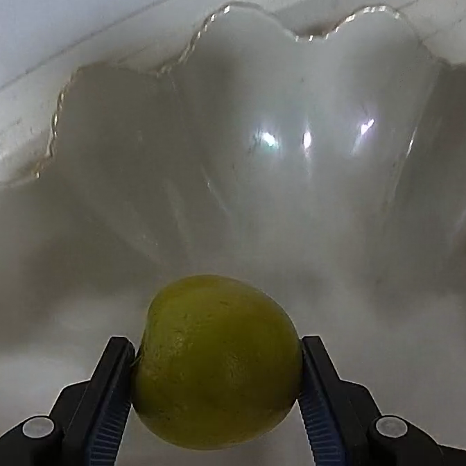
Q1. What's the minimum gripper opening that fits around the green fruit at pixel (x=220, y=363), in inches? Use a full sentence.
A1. In reality, the green fruit at pixel (x=220, y=363) is 1.6 in wide.

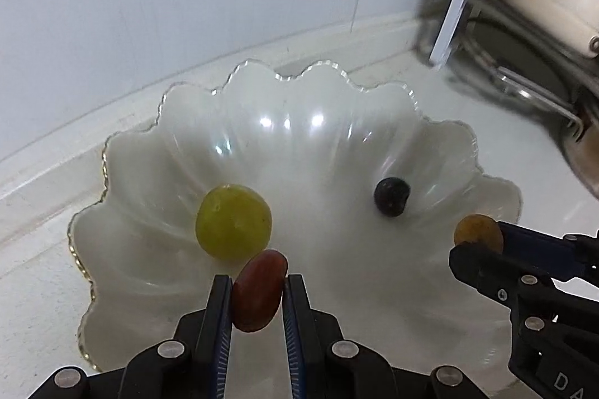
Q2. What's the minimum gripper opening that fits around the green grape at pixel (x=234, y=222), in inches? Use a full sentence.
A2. In reality, the green grape at pixel (x=234, y=222) is 1.8 in wide.

